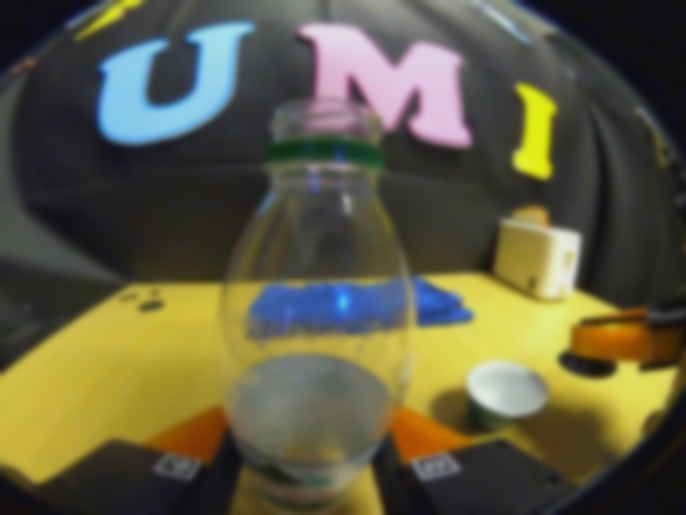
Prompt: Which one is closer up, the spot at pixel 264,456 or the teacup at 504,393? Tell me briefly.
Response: The spot at pixel 264,456 is closer to the camera.

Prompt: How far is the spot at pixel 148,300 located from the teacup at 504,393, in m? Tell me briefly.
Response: Close to 0.573 m.

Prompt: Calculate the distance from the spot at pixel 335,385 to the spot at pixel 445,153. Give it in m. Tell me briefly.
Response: About 0.547 m apart.

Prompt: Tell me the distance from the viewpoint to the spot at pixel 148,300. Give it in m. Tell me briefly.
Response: Its depth is about 0.392 m.

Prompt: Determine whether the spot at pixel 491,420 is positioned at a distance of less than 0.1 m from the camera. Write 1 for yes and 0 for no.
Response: 0

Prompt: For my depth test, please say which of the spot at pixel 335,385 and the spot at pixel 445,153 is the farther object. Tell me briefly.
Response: The spot at pixel 445,153 is more distant.

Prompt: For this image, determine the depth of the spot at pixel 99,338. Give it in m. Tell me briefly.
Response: I'd estimate 0.248 m.

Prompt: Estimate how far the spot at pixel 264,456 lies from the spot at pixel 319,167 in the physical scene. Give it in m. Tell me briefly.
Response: Around 0.110 m.

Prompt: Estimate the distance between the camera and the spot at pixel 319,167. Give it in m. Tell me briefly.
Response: I'd say 0.070 m.

